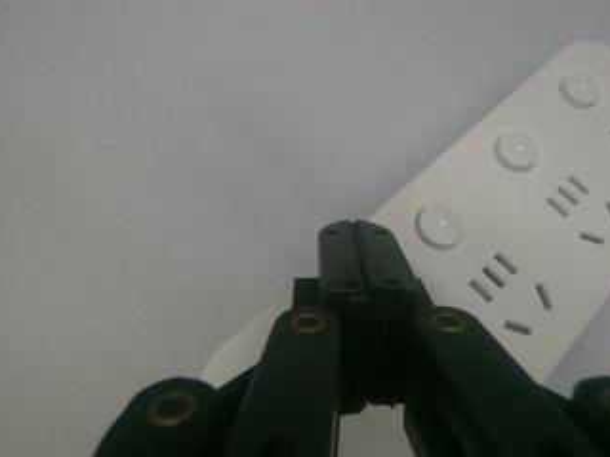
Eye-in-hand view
Work out how far the surface at [300, 139] is from the camera's viewpoint. A rough figure will do.
Answer:
about 179 mm
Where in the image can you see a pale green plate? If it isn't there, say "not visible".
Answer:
not visible
From the surface at [107, 147], how far is the surface at [487, 334]? A rough figure will do.
Answer:
about 159 mm
Locate a white power strip and estimate the distance from the camera (mm). If it isn't there, say "not visible".
Answer:
[561, 204], 144 mm
